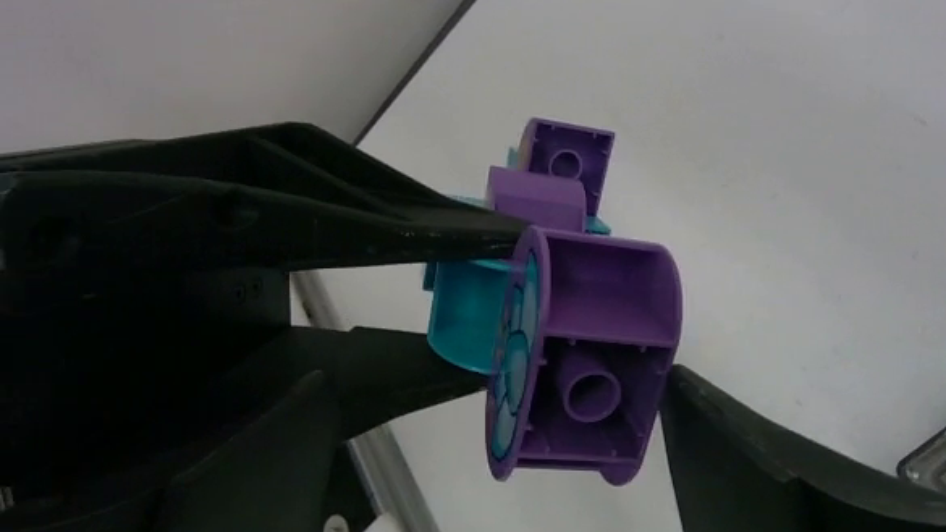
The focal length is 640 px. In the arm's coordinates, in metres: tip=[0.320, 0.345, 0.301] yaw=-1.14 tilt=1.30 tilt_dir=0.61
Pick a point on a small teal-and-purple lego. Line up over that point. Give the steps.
Small teal-and-purple lego: at (570, 322)
Where the gripper would land: (772, 478)
Gap right in the picture ≈ 0.027 m, after correcting for the viewing angle (in raw pixels, the point is left of the landing spot)
Gap up in the picture ≈ 0.005 m
Picture right, in the arm's axes = (cos(yaw), sin(yaw)) = (cos(-1.14), sin(-1.14)) = (0.418, -0.909)
Picture up, in the arm's axes = (-sin(yaw), cos(yaw)) = (0.909, 0.418)
Move = gap right × picture right + gap up × picture up = 0.027 × (0.418, -0.909) + 0.005 × (0.909, 0.418) = (0.016, -0.022) m
New position = tip + move = (0.320, 0.345) + (0.016, -0.022) = (0.336, 0.323) m
Distance to move = √(0.016² + (-0.022)²) = 0.027 m
Already lined up (within 0.02 m)? 0.027 ≥ 0.02, so no
